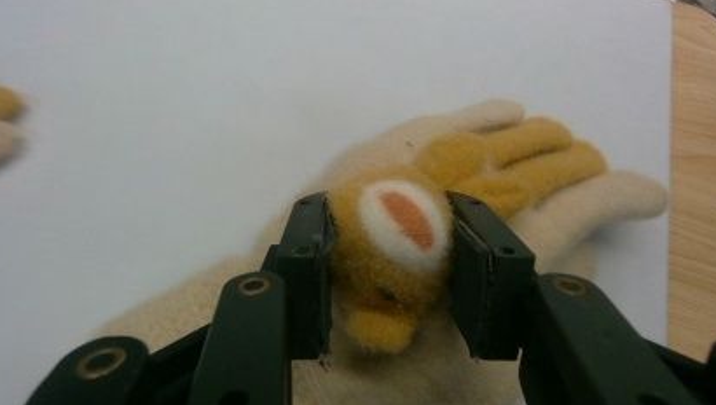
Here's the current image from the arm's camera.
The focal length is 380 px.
1. Which has more distance from the camera: pixel 215,103 or the point at 563,227?
Pixel 215,103
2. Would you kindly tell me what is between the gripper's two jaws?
A fuzzy mustard-yellow piece
3. how far away is pixel 173,105 from the camera in this shot
[mm] Roughly is fine.
Approx. 182 mm
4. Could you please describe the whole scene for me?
A dark two-jawed gripper is closed around a fuzzy mustard-yellow piece with a white and orange oval patch, which is attached to a cream and yellow knitted glove. The glove lies on a plain white surface, with a strip of light wood visible at the right. Part of another cream and yellow item shows at the left edge.
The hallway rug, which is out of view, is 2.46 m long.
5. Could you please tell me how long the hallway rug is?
2.46 m
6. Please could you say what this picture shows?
The picture shows a dark robotic gripper pinching the fuzzy yellow decoration on a cream and yellow glove over a white surface.
7. How far into the scene is pixel 447,117, counting from the camera in mm? Roughly is fine.
Approx. 163 mm
